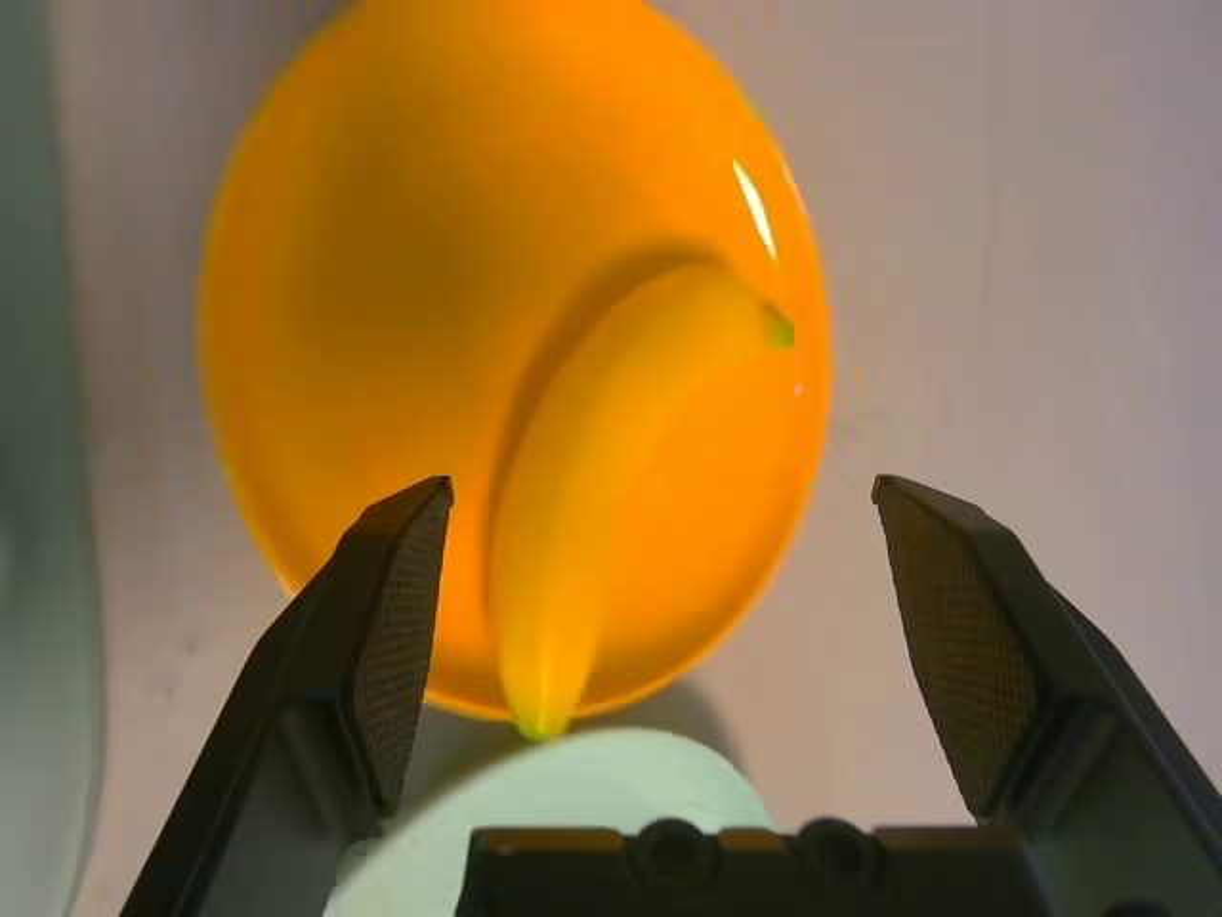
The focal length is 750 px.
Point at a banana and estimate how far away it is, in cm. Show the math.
Position in the image: (694, 323)
Opposite edges: (499, 655), (724, 269)
Apparent span = √((724 − 499)² + (655 − 269)²) = 447 px
Actual span ≈ 13.2 cm
Depth = focal length × actual span / apparent span = 750 × 13.2 / 447 = 22.1 cm
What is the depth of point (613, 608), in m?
0.23
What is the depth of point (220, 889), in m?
0.06
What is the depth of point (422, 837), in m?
0.19
